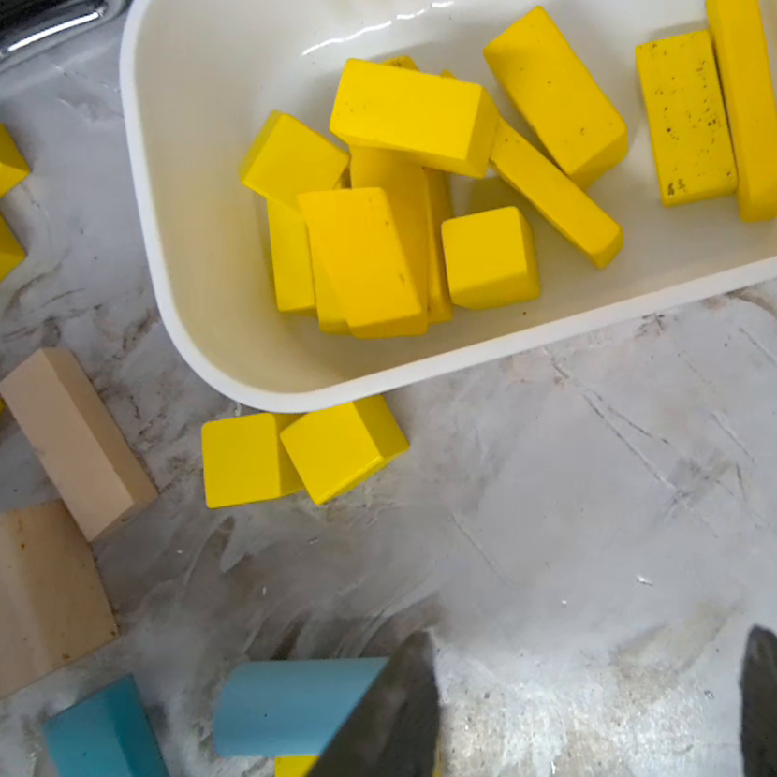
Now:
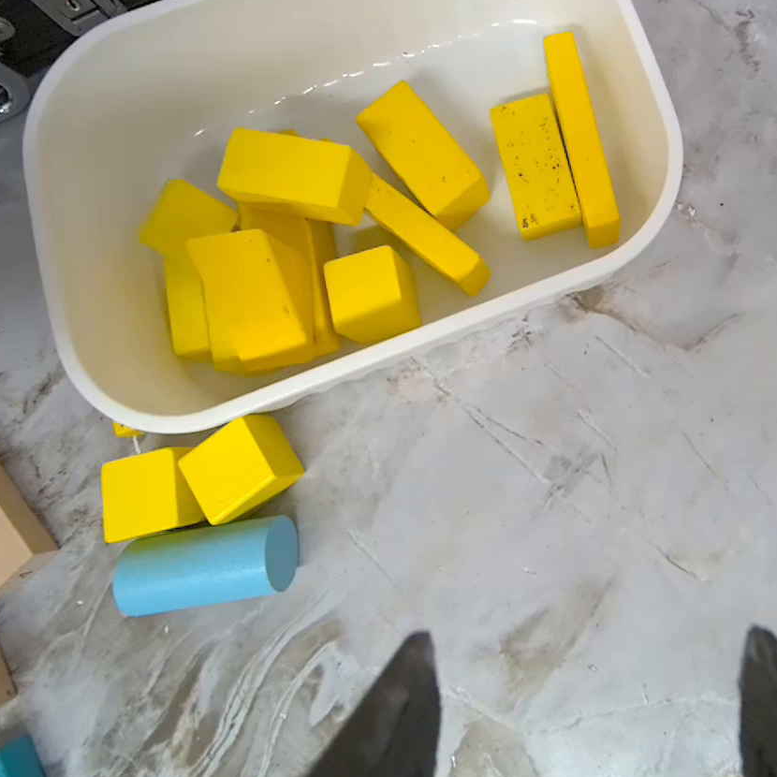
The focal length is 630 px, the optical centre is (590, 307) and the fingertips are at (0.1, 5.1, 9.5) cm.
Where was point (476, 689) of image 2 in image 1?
[581, 698]
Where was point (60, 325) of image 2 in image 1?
[159, 271]
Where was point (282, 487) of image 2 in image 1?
[386, 463]
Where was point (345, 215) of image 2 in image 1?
[469, 168]
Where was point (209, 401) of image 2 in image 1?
[314, 372]
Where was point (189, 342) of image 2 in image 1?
[293, 299]
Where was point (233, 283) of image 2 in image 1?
[346, 245]
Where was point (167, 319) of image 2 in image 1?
[270, 270]
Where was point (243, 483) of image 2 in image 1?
[349, 465]
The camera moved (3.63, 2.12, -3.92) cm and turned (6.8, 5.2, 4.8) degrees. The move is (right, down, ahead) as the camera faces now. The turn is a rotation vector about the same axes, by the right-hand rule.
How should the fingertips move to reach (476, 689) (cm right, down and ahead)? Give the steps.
Same point in image 1: (581, 698)
Lens distortion: small
Without the rotation = (581, 698) rotated by (-6.8, -5.2, -4.8) degrees = (559, 814)
Disparity in y = 814 - 689 = 125 px
Pixels from centre = 814 - 307 = 507 px
Depth = (focal length * move down - pixels from centre * move ahead) / disparity = (630 * 2.12 - 507 * (-3.92)) / 125 = (1335.6 - (-1987.44)) / 125 = 3323.04 / 125 = 26.6 cm
Right of the camera ~ -4.8 cm
Down from the camera ~ 15.0 cm
Offset = (right, down, depth) - fingertips = (-4.8, 15.0, 26.6) - (0.1, 5.1, 9.5) = (-4.9, 9.9, 17.1) cm
Is that point where the fingertips would close? no
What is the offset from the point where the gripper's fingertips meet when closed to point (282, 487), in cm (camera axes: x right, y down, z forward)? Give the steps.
Same point in image 1: (386, 463)
Lens distortion: small
Without the rotation = (386, 463) rotated by (-6.8, -5.2, -4.8) degrees = (329, 573)
Disparity in y = 573 - 487 = 86 px
Pixels from centre = 573 - 307 = 266 px
Depth = (focal length * move down - pixels from centre * move ahead) / disparity = (630 * 2.12 - 266 * (-3.92)) / 86 = (1335.6 - (-1042.72)) / 86 = 2378.32 / 86 = 27.7 cm
Right of the camera ~ -13.6 cm
Down from the camera ~ 7.4 cm
Offset = (right, down, depth) - fingertips = (-13.6, 7.4, 27.7) - (0.1, 5.1, 9.5) = (-13.7, 2.3, 18.2) cm
Is that point where the fingertips would close? no
